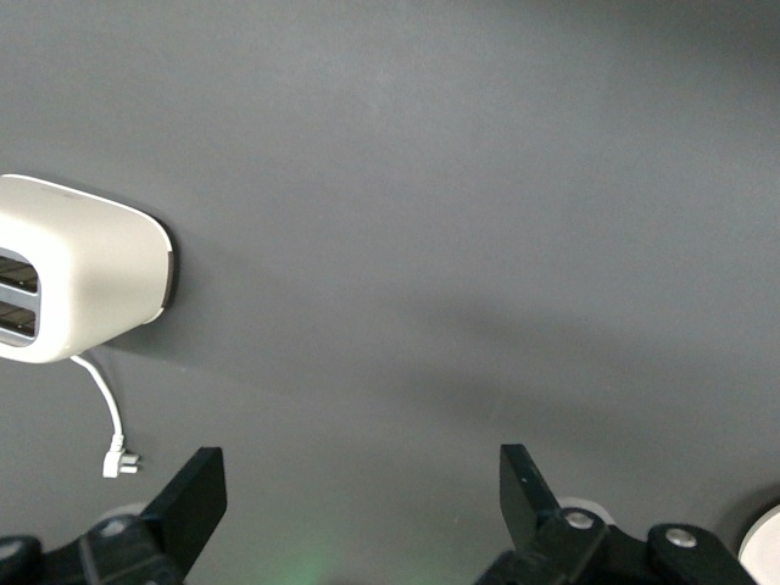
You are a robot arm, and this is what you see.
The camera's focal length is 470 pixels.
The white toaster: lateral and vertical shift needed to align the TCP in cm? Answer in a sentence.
I'd say 26.6 cm to the left and 6.4 cm up.

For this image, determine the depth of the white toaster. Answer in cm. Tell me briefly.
40.7 cm, roughly.

